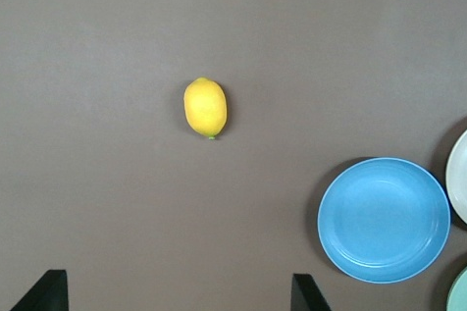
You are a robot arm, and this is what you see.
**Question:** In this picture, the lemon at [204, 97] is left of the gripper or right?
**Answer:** right

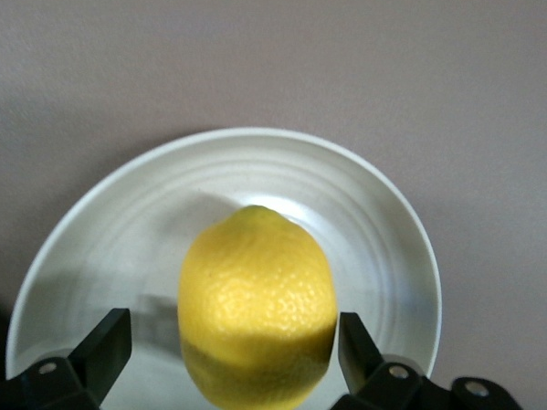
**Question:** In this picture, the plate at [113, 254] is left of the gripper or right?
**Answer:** left

